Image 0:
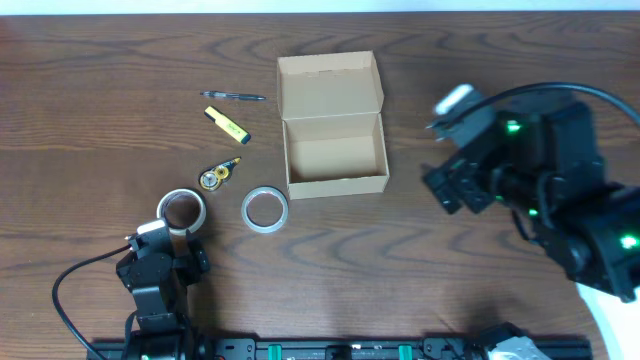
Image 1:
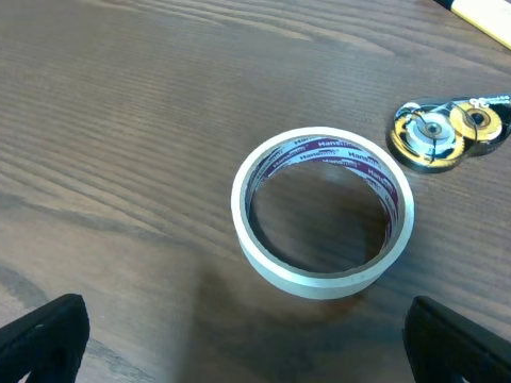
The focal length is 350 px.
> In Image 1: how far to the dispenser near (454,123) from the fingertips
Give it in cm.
18.0
